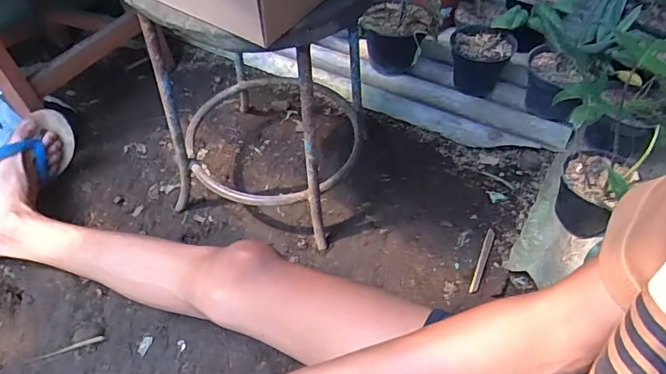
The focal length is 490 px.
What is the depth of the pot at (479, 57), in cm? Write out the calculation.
Opposite edges: (483, 26), (483, 98)
True size ≈ 14.9 cm
Apparent size = 98 − 26 = 72 px
Distance from the camera = focal length × true size ÷ apparent size = 490 × 14.9 ÷ 72 = 101.4 cm
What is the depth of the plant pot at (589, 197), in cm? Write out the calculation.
Opposite edges: (603, 150), (571, 234)
True size ≈ 14.3 cm
Apparent size = √((603 − 571)² + (234 − 150)²) = 90 px
Distance from the camera = focal length × true size ÷ apparent size = 490 × 14.3 ÷ 90 = 77.9 cm
